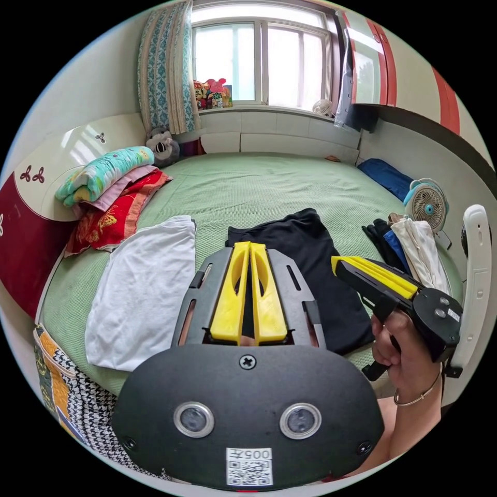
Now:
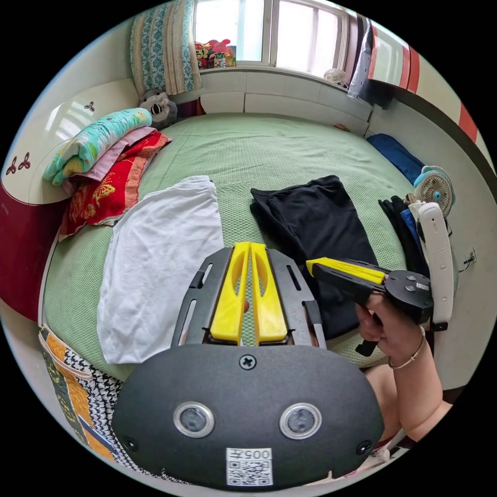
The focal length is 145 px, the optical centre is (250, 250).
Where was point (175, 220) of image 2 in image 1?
[158, 253]
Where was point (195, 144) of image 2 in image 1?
[191, 184]
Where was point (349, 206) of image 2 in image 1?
[324, 237]
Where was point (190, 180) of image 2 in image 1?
[174, 219]
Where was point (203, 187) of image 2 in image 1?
[183, 225]
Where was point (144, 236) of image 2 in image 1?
[132, 264]
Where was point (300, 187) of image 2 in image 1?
[275, 222]
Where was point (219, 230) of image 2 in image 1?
[191, 263]
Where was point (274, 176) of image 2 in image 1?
[253, 213]
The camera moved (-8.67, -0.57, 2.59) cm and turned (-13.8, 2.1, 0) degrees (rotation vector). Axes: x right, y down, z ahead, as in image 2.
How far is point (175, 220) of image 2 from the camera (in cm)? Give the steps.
In image 1: (158, 253)
Lens distortion: too large to triangulate
Estimated depth ≈ 29.2 cm
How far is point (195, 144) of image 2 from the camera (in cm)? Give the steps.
In image 1: (191, 184)
Lens distortion: too large to triangulate
Estimated depth ≈ 59.4 cm
